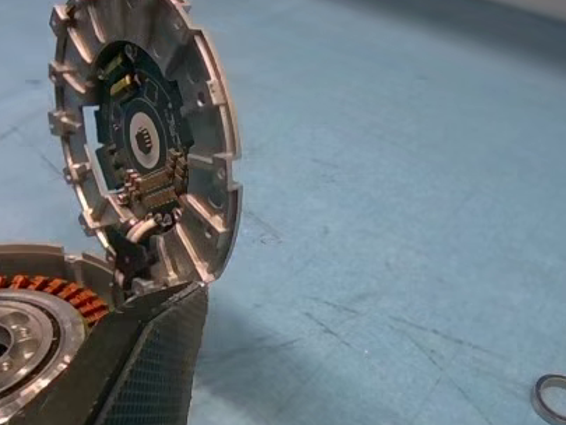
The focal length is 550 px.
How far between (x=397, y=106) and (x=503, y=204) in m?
0.113

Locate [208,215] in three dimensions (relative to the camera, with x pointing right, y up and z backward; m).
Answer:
(-0.019, -0.001, -0.149)

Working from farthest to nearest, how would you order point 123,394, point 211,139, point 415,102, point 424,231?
point 415,102 → point 424,231 → point 211,139 → point 123,394

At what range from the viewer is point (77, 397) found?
0.221 feet

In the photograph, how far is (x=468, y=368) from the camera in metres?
0.202

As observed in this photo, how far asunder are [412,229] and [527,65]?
24.4 centimetres

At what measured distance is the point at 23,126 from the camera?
0.329 m

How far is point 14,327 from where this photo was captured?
0.171 meters

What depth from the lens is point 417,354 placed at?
207 millimetres

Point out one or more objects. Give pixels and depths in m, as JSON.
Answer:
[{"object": "ribbed silver lid", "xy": [141, 161], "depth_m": 0.171}]

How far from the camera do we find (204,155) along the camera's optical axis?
0.145 metres

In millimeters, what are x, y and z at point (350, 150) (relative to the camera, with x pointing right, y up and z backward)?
(40, 36, -322)

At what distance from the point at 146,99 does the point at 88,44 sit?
2.6cm

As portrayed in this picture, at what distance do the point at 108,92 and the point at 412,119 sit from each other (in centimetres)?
23.0

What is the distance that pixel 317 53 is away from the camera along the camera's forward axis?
429mm

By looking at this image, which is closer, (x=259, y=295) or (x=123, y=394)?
(x=123, y=394)

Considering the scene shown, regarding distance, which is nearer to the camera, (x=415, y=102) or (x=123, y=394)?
(x=123, y=394)

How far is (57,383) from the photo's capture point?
0.070 meters
